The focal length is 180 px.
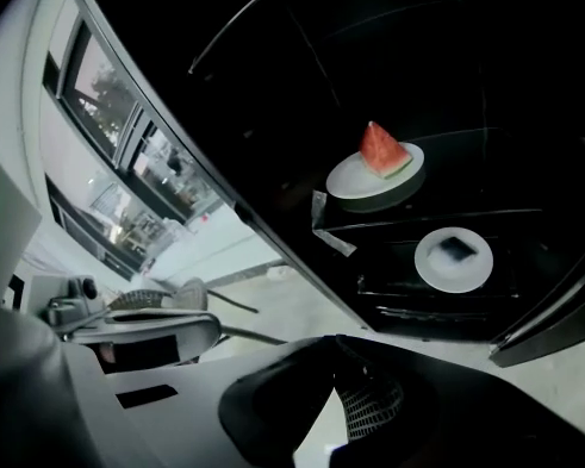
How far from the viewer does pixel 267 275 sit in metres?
0.926

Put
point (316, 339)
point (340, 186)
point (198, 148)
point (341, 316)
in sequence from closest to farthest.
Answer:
point (316, 339) → point (198, 148) → point (340, 186) → point (341, 316)

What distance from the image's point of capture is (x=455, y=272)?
22.5 centimetres

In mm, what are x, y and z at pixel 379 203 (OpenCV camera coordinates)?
(101, -38, 196)

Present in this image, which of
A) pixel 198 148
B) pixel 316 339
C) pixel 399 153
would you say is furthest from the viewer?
pixel 399 153

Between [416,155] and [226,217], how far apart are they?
0.833m

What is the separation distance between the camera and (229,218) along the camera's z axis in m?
0.846

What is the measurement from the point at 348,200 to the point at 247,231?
24.92 inches

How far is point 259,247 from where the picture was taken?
842 millimetres

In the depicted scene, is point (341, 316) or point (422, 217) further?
point (341, 316)

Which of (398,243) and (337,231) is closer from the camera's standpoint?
(337,231)

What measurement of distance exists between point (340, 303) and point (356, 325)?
0.312 metres

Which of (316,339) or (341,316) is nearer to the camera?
(316,339)

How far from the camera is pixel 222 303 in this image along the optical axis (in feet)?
3.737

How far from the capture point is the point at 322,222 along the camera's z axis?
229mm

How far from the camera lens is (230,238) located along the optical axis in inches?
33.70

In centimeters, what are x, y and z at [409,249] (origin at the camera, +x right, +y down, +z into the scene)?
(25.4, 3.1, 34.2)

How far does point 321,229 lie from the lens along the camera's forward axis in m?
0.222

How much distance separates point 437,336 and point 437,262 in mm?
238

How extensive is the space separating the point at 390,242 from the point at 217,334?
0.369m

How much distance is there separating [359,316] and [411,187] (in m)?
0.286

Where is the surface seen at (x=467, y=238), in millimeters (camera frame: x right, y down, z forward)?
(322, 2, 240)

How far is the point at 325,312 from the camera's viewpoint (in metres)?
0.637
